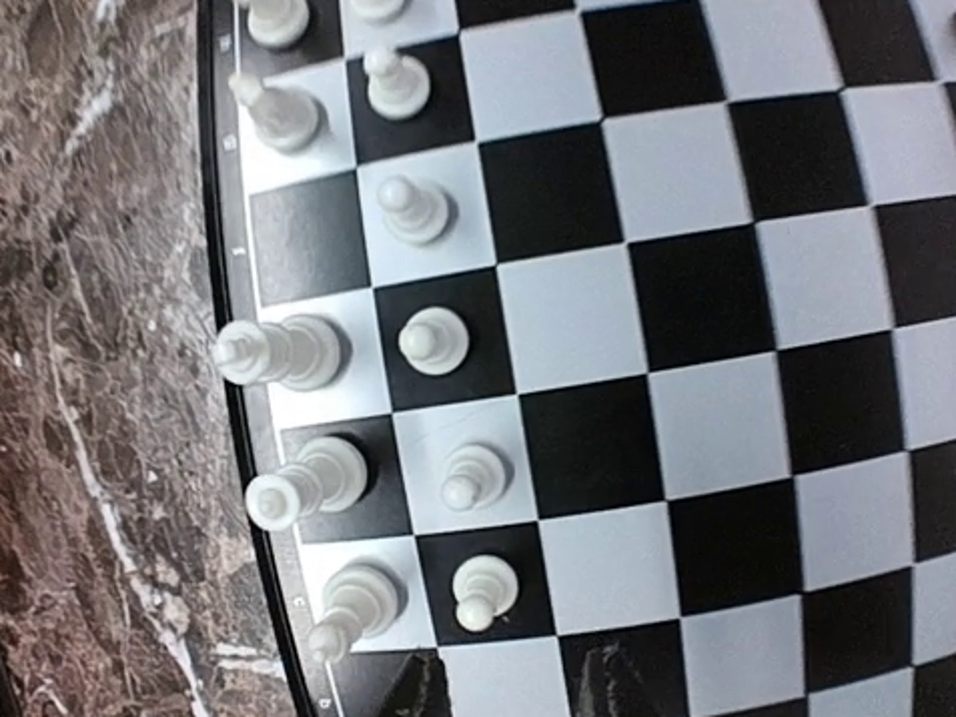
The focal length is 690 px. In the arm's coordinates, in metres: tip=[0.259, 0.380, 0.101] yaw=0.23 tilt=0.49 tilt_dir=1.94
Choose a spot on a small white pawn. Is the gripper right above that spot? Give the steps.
Small white pawn: at (484, 585)
Where the gripper would land: (538, 553)
Error right in the picture: about -0.013 m
Error up in the picture: about -0.007 m
Picture right, in the arm's axes = (cos(yaw), sin(yaw)) = (cos(0.23), sin(0.23)) = (0.974, 0.228)
Picture up, in the arm's axes = (-sin(yaw), cos(yaw)) = (-0.228, 0.974)
Move = error right * picture right + error up * picture up = -0.013 * (0.974, 0.228) + (-0.007) * (-0.228, 0.974) = (-0.011, -0.010) m
New position = tip + move = (0.259, 0.380) + (-0.011, -0.010) = (0.248, 0.370) m
Distance to move = sqrt((-0.011)^2 + (-0.010)^2) = 0.015 m
Lined up (within 0.02 m)? 0.015 < 0.02, so yes
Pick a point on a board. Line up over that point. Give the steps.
Board: at (746, 309)
Where the gripper would land: (538, 553)
Error right in the picture: about 0.052 m
Error up in the picture: about 0.059 m
Picture right, in the arm's axes = (cos(yaw), sin(yaw)) = (cos(0.23), sin(0.23)) = (0.974, 0.228)
Picture up, in the arm's axes = (-sin(yaw), cos(yaw)) = (-0.228, 0.974)
Move = error right * picture right + error up * picture up = 0.052 * (0.974, 0.228) + 0.059 * (-0.228, 0.974) = (0.037, 0.069) m
New position = tip + move = (0.259, 0.380) + (0.037, 0.069) = (0.296, 0.449) m
Distance to move = sqrt(0.037^2 + 0.069^2) = 0.078 m
Lined up before the move (within 0.02 m)? 0.078 >= 0.02, so no
